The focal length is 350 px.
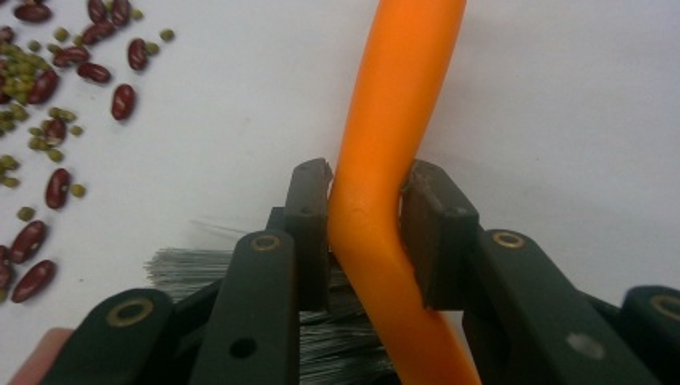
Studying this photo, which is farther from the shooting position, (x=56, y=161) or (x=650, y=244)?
(x=56, y=161)

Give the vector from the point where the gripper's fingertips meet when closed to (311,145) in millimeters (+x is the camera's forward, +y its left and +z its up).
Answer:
(17, 19, 24)

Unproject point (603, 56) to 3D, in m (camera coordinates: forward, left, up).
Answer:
(0.126, -0.096, 0.049)

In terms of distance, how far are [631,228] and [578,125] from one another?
37mm

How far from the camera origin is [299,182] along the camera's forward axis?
88mm

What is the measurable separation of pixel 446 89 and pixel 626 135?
2.41 inches

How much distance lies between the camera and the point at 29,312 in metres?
0.123

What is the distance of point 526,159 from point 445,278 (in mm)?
66

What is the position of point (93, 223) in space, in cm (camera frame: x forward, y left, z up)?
(13.0, 9.2, -1.2)

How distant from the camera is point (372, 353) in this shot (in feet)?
0.306

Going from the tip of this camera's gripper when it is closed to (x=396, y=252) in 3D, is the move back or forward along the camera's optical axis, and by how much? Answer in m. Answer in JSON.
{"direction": "back", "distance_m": 0.027}

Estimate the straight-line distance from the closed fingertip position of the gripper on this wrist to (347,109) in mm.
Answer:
43

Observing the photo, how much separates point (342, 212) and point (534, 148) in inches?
3.00

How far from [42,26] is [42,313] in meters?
0.134

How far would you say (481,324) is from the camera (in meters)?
0.067

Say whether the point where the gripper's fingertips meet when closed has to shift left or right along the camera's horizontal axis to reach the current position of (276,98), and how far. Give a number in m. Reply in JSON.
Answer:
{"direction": "left", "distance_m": 0.034}

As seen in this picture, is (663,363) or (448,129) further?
(448,129)

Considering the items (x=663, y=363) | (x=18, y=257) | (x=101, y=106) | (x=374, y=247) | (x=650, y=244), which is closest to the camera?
(x=663, y=363)

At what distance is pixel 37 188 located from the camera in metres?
0.138

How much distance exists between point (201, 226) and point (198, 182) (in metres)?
0.018

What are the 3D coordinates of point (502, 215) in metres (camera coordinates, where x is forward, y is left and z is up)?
(0.113, -0.053, -0.008)

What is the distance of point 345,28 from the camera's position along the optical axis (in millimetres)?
143

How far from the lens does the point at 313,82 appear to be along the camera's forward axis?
137 mm

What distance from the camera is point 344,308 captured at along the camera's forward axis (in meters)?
0.096

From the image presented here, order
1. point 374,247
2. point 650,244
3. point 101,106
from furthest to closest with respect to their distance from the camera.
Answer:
point 101,106, point 650,244, point 374,247

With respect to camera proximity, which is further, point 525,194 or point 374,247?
point 525,194

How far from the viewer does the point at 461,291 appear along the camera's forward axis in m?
0.076
